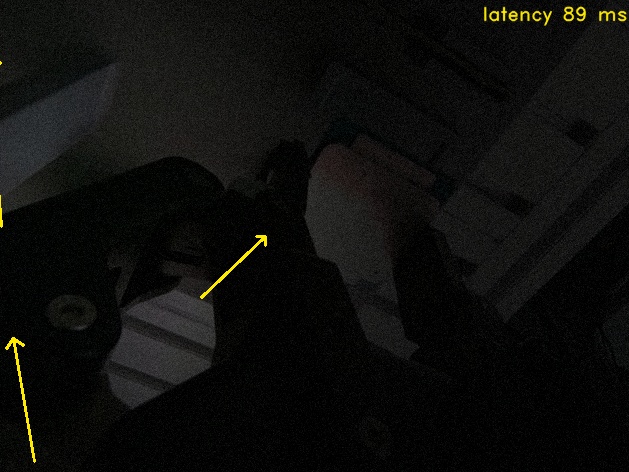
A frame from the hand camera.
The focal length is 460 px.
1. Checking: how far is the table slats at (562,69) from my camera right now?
approximately 0.174 metres
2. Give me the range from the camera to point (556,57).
approximately 0.167 metres
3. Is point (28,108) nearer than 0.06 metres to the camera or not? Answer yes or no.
no
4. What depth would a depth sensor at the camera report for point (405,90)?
approximately 0.175 metres
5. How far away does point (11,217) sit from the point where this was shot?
approximately 0.076 metres
